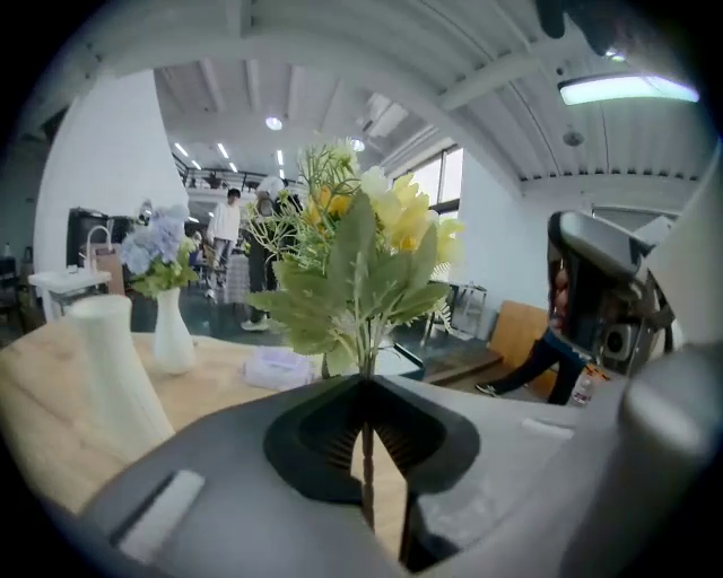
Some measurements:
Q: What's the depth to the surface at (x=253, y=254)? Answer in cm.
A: 132 centimeters
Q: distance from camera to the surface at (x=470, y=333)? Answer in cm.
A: 255 centimeters
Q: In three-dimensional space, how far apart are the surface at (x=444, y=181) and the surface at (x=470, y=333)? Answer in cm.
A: 372 centimeters
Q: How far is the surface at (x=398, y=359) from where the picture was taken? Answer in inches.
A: 18 inches
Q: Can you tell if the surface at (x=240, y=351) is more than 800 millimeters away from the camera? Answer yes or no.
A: no
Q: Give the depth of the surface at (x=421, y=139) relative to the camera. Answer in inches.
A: 143 inches
